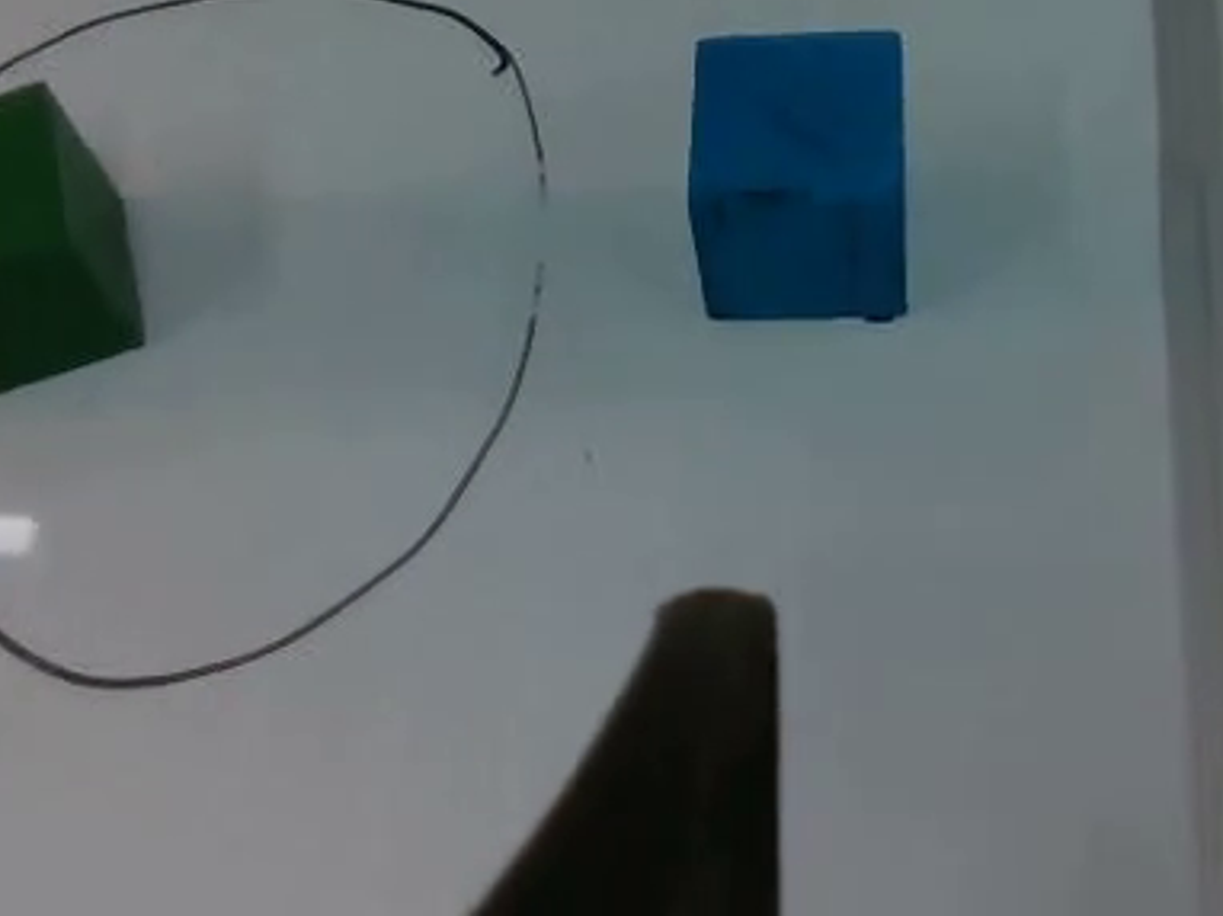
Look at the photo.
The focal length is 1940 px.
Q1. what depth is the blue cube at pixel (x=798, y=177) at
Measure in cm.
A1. 43.6 centimetres from the camera.

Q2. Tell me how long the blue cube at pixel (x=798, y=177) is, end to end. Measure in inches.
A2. 2.7 inches, roughly.

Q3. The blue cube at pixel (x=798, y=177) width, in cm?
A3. It measures about 4.8 centimetres.

